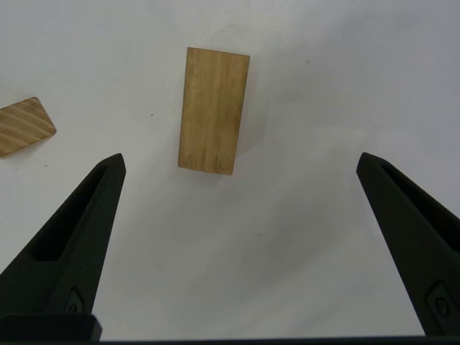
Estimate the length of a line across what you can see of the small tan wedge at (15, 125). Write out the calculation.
Actual size: about 2.6 cm
Edges: (7, 106), (25, 147)
Size in pixels = sqrt((25 - 7)^2 + (147 - 106)^2) = 45 px
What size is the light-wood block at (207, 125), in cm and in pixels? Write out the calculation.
Actual size: about 5.8 cm
Edges: (201, 171), (219, 51)
Size in pixels = sqrt((219 - 201)^2 + (171 - 51)^2) = 121 px
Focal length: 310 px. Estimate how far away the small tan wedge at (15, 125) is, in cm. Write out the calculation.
Distance from the camera = focal length * actual size / size in pixels = 310 * 2.6 / 45 = 17.9 cm
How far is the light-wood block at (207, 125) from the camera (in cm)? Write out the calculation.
Distance from the camera = focal length * actual size / size in pixels = 310 * 5.8 / 121 = 14.9 cm
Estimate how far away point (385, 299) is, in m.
0.214
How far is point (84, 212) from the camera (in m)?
0.088
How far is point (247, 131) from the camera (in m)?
0.181
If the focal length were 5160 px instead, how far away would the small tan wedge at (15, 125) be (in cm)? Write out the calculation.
Distance from the camera = focal length * actual size / size in pixels = 5160 * 2.6 / 45 = 298.1 cm
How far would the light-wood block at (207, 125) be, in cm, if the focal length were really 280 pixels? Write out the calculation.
Distance from the camera = focal length * actual size / size in pixels = 280 * 5.8 / 121 = 13.4 cm
